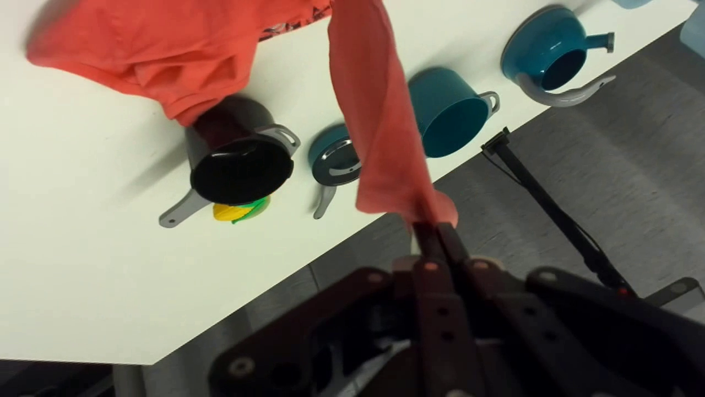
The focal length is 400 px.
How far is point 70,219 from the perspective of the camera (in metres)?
0.53

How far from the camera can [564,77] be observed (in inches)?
24.40

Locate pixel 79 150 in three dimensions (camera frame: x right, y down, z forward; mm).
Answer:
(-310, -55, 455)

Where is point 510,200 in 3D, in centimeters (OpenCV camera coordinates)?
(39.5, 0.3, 102.5)

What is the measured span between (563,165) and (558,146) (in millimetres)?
51

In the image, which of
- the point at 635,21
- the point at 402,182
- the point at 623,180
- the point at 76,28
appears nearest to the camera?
the point at 402,182

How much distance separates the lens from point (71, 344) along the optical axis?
76.1 cm

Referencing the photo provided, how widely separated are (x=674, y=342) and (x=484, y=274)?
46 millimetres

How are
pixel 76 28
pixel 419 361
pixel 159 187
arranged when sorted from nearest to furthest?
1. pixel 419 361
2. pixel 76 28
3. pixel 159 187

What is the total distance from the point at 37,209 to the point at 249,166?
259 millimetres

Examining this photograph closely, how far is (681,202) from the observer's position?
2.891 feet

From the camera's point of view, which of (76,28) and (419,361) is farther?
(76,28)

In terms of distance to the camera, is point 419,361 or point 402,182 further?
point 402,182

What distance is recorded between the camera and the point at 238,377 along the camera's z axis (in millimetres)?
84

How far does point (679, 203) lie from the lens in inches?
34.69

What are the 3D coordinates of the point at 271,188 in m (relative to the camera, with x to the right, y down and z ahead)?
(-0.106, -0.014, 0.513)

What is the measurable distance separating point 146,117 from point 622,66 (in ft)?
3.58

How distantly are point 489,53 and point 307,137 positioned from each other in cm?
30.5

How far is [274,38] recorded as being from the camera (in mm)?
447

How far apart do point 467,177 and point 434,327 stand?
102.4 centimetres

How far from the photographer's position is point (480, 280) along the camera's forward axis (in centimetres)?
12.0

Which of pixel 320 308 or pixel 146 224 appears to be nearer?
pixel 320 308

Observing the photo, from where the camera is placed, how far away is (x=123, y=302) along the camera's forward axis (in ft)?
2.38
